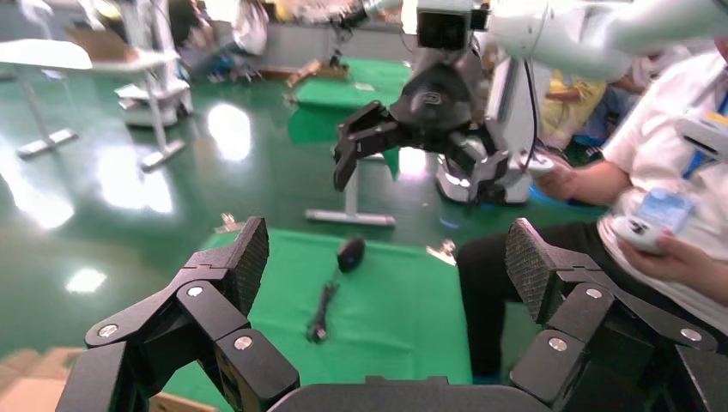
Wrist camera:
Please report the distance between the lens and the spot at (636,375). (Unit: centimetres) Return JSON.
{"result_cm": 9.7}

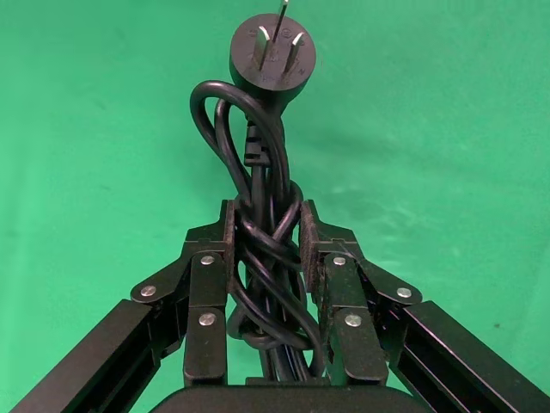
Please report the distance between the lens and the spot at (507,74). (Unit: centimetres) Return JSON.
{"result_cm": 25.9}

